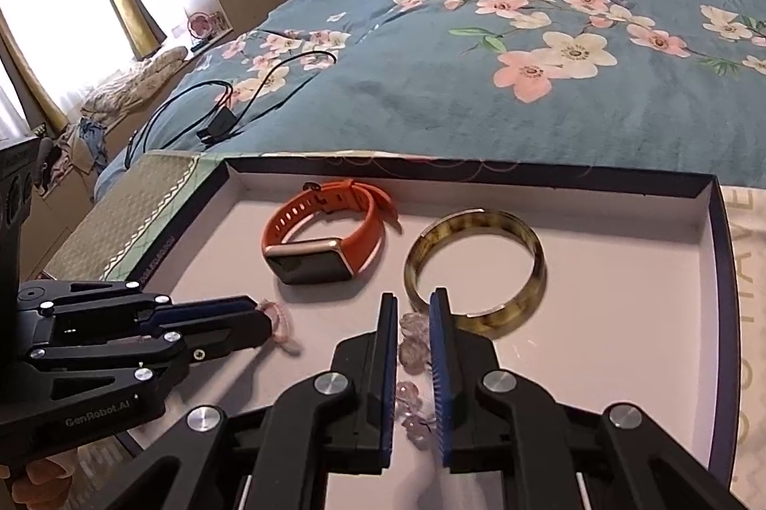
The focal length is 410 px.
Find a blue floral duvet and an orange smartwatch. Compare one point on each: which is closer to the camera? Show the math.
Blue floral duvet: at (624, 21), depth ≈ 46.2 cm
Orange smartwatch: at (308, 262), depth ≈ 19.1 cm
Comparison: 19.1 < 46.2
Closer to the camera: orange smartwatch
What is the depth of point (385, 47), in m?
0.510
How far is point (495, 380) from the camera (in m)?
0.077
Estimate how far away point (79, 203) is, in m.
1.553
